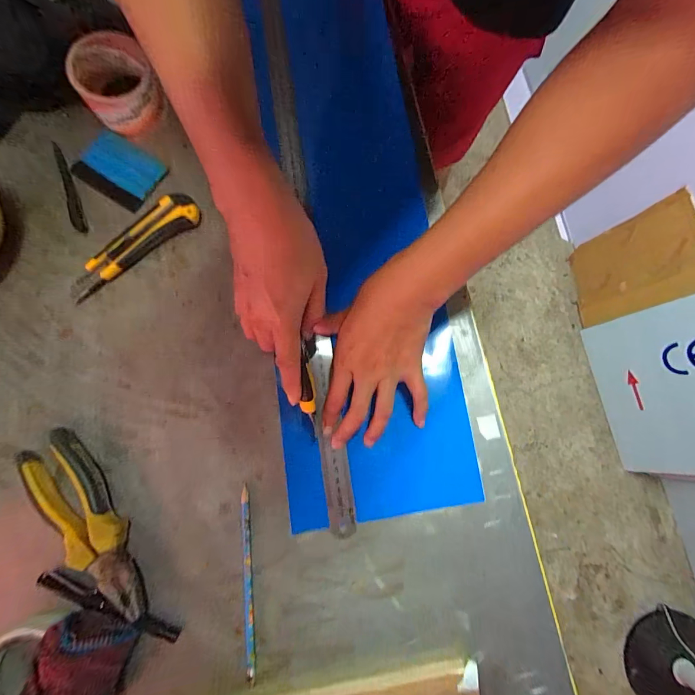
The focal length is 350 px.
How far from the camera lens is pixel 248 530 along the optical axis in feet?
1.132

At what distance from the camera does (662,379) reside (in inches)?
37.55

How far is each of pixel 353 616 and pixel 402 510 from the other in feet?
0.346

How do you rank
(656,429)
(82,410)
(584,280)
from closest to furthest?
(82,410), (656,429), (584,280)

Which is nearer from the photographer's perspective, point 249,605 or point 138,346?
point 249,605

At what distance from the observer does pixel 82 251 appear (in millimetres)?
413

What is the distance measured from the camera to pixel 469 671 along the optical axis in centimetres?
30.8

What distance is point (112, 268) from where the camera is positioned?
0.394 m

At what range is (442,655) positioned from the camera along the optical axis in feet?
1.042

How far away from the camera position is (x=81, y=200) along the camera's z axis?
425mm

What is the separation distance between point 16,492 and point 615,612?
1397 mm

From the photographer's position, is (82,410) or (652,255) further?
(652,255)

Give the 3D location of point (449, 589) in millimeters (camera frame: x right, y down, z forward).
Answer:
(100, 237, 337)

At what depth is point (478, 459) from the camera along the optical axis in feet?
1.190

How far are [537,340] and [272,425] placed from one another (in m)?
1.077

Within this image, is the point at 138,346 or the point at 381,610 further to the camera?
the point at 138,346

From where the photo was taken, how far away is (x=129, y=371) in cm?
38.4

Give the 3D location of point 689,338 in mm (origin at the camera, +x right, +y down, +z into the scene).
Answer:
(887, -23, 892)

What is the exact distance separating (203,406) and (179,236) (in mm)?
202

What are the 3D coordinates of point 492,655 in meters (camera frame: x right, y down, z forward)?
(0.134, 0.285, 0.317)

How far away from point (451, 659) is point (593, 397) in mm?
1055

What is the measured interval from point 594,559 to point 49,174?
1.485m

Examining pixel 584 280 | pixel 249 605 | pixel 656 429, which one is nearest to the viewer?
pixel 249 605
